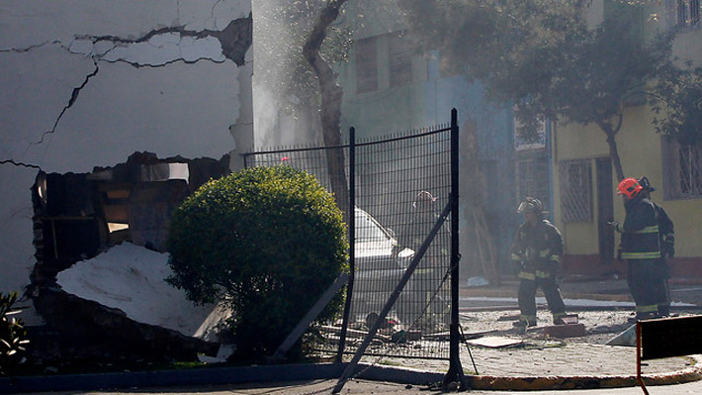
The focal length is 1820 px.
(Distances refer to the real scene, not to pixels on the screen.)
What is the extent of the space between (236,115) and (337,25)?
21823 millimetres

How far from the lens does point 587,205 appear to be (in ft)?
156

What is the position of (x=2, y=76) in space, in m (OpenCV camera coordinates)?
(-3.74, -1.29, 19.58)

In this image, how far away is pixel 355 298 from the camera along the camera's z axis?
18.7 m

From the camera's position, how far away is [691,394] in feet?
47.6

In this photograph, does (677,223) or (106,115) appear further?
(677,223)

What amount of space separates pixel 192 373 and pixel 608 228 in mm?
31336

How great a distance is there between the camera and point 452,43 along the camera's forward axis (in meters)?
44.6

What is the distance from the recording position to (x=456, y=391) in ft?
49.6

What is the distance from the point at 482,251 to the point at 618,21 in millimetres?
8637

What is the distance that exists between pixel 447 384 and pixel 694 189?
28.0 m

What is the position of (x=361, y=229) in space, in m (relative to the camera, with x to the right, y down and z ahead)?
(0.11, 0.35, 20.12)

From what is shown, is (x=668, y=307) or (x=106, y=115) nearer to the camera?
(x=106, y=115)

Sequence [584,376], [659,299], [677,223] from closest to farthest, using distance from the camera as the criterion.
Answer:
1. [584,376]
2. [659,299]
3. [677,223]

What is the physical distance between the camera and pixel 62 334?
745 inches

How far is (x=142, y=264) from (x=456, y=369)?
555cm

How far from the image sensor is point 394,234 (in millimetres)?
18609

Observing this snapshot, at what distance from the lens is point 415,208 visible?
17.7m

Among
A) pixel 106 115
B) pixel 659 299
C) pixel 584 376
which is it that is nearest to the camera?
pixel 584 376

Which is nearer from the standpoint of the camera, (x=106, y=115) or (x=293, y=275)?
(x=293, y=275)

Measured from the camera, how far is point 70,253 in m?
20.2

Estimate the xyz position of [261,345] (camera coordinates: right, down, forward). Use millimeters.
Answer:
(-883, 1463, 18000)

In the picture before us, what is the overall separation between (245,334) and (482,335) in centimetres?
604
